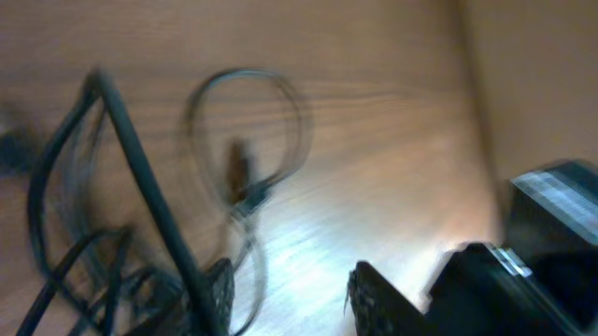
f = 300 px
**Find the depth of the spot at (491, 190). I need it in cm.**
It's 73.5 centimeters away.

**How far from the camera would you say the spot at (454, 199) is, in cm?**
Depth: 55.8 centimeters.

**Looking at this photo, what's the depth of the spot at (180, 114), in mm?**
Estimated at 210 millimeters.

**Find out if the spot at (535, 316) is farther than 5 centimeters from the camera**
Yep.

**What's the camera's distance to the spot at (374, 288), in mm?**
Roughly 76 millimeters from the viewpoint.

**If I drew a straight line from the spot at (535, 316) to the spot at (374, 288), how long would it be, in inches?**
Somewhere around 3.6 inches.

